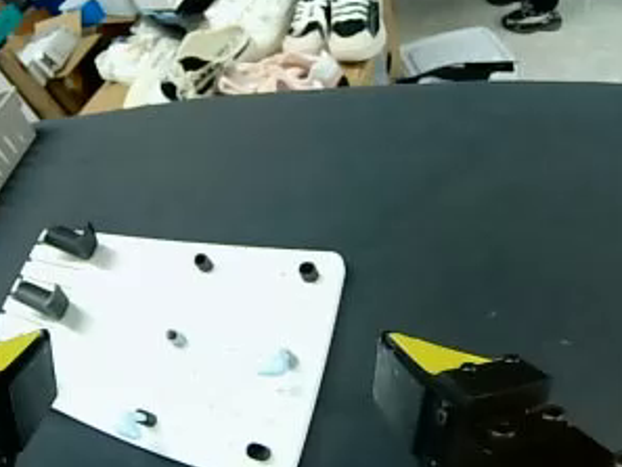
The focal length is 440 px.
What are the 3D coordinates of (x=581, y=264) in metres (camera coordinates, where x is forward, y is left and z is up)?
(0.259, -0.184, -0.027)

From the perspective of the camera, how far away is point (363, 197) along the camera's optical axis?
1.091 ft

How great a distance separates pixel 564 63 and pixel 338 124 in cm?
146.5

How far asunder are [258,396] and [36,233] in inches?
12.16

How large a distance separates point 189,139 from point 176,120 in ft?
0.139

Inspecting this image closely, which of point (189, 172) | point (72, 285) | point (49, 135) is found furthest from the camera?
point (49, 135)

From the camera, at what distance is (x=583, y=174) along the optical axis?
293 millimetres

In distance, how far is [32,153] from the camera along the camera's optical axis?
0.495 metres

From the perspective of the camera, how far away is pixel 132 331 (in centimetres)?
30.2

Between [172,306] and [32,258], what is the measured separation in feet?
0.593

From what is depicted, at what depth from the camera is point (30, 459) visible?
0.847ft

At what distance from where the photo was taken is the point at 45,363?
92 millimetres

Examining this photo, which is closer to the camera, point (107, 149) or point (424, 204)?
point (424, 204)

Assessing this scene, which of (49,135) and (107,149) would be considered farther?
(49,135)

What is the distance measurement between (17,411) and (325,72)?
0.701m

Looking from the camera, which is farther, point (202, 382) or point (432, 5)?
point (432, 5)

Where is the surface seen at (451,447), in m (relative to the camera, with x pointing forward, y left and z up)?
(0.077, -0.029, -0.042)

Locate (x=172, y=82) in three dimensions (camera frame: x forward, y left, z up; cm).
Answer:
(80.0, 26.6, 29.6)

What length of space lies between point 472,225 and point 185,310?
0.691 ft

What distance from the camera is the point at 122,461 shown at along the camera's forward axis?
0.828ft

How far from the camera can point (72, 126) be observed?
0.502m

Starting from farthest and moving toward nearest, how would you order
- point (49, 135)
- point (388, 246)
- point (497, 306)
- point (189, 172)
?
1. point (49, 135)
2. point (189, 172)
3. point (388, 246)
4. point (497, 306)

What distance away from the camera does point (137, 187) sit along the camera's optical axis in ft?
1.313
